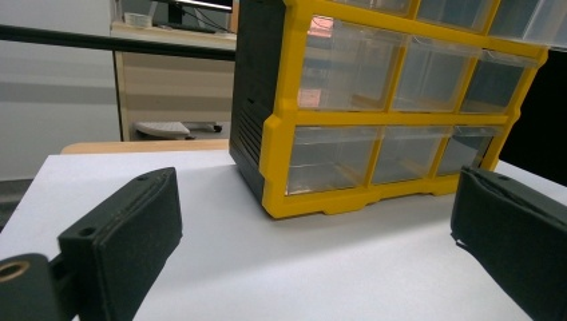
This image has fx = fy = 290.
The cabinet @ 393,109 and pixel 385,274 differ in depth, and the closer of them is pixel 385,274.
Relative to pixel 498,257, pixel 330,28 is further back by seventeen centimetres.
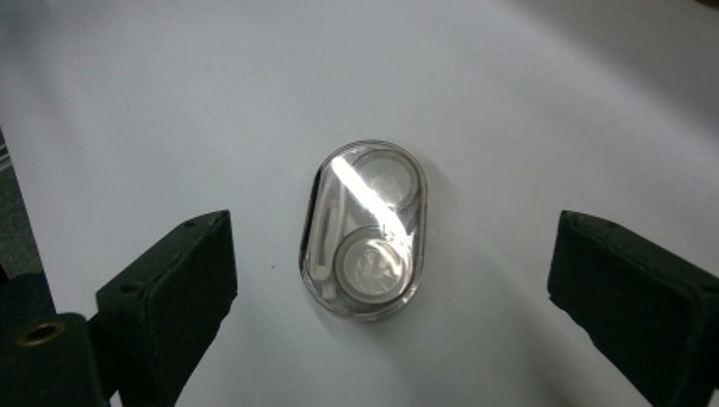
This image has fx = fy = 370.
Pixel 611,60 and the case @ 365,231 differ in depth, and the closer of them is the case @ 365,231.
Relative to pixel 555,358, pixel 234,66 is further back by seven centimetres.
